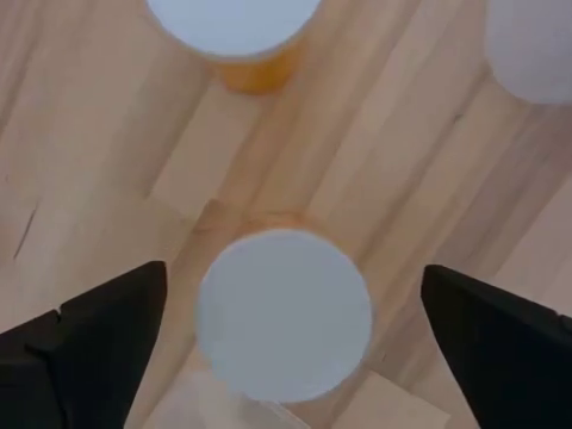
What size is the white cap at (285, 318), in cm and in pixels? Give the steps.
Actual size: about 4.5 cm
Opposite edges: (216, 258), (350, 375)
Apparent size = sqrt((350 - 216)^2 + (375 - 258)^2) = 178 px
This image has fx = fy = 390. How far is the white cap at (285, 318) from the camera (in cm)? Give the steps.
Depth = focal length * actual size / apparent size = 390 * 4.5 / 178 = 9.9 cm
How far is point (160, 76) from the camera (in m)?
0.149
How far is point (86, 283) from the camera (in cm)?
16.2
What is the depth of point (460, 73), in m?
0.146
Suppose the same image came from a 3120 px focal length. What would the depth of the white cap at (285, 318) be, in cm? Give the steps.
Depth = focal length * actual size / apparent size = 3120 * 4.5 / 178 = 78.9 cm
